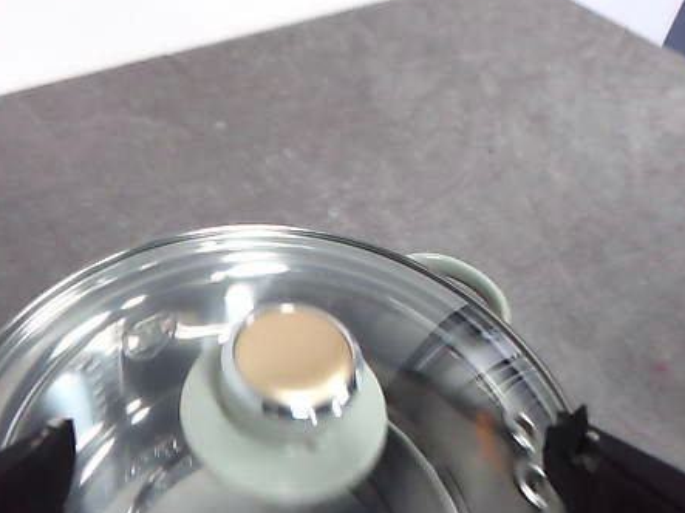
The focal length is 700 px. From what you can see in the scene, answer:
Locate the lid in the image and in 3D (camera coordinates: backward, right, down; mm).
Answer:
[259,453], at (-225, -27, 64)

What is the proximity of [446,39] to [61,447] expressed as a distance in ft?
2.64

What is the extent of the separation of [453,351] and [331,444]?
0.12 m

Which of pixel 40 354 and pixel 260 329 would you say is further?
pixel 40 354

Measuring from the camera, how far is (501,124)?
725 millimetres

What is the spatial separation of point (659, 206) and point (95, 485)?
0.55m

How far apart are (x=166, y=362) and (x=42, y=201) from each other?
0.29 metres

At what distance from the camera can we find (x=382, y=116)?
708 mm

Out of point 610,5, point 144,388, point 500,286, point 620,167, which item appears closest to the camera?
point 144,388

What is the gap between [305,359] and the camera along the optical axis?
0.23 meters

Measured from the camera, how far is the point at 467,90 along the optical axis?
2.518 ft

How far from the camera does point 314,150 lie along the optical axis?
0.65 m

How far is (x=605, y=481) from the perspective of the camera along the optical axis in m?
0.11

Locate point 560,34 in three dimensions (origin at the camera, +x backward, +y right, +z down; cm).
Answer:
(-89.3, 26.6, -27.1)

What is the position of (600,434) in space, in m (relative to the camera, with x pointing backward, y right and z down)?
(-0.120, 0.044, 0.030)

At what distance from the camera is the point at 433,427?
1.136 ft

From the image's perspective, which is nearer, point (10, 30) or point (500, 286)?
point (500, 286)

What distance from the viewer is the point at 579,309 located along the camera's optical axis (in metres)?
0.54
